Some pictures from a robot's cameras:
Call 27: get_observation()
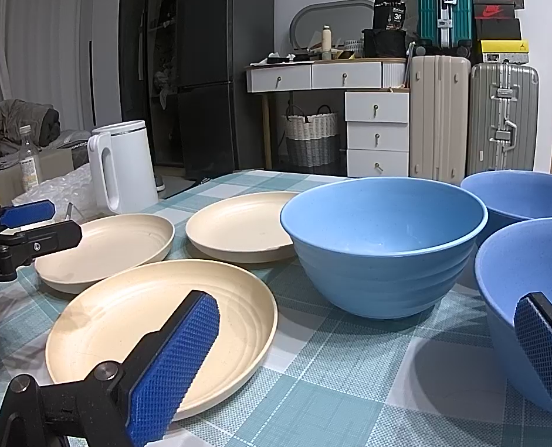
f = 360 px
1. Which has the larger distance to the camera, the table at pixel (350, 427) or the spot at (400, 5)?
The spot at (400, 5).
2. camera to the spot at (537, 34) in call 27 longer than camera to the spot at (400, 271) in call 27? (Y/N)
Y.
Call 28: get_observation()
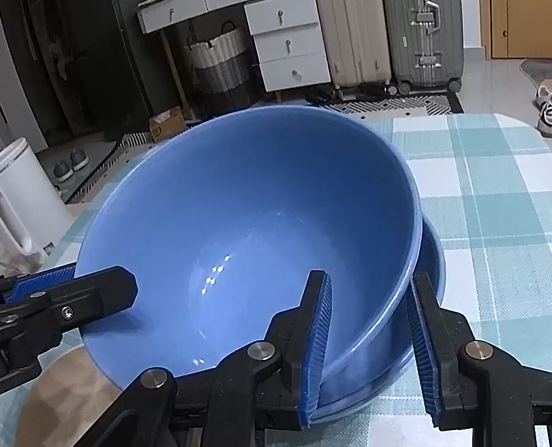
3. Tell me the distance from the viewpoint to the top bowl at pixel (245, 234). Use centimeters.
24.8 cm.
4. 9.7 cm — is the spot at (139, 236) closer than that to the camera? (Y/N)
N.
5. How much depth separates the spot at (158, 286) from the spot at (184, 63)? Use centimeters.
200.6 cm.
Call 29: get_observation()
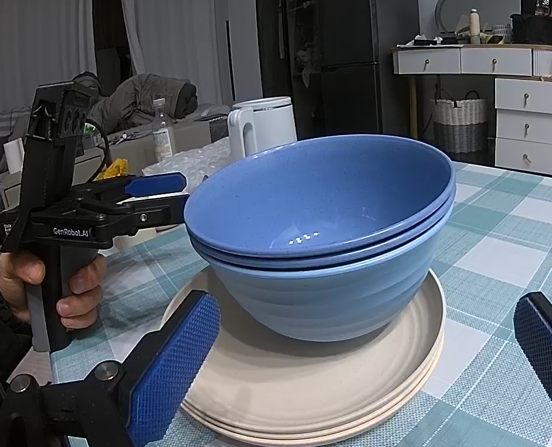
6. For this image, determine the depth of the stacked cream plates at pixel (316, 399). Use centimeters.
21.7 cm.
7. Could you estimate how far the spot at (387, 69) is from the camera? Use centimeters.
227.1 cm.
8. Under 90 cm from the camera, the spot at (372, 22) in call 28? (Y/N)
N.
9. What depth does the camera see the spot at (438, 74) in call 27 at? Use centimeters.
166.2 cm.
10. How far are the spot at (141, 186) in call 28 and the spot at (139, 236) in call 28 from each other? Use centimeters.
3.2 cm.
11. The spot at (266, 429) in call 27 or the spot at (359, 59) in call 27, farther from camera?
The spot at (359, 59) in call 27.
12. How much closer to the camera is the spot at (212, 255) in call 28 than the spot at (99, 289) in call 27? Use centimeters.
10.5 cm.
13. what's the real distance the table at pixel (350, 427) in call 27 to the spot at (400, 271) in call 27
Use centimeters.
11.5 cm.
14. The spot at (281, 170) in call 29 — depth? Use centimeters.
32.6 cm.
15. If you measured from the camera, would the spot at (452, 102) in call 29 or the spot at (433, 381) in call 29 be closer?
The spot at (433, 381) in call 29.
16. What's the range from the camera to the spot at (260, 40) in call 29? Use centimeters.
329.6 cm.
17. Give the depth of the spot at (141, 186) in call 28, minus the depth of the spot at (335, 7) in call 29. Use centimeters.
-210.4 cm.
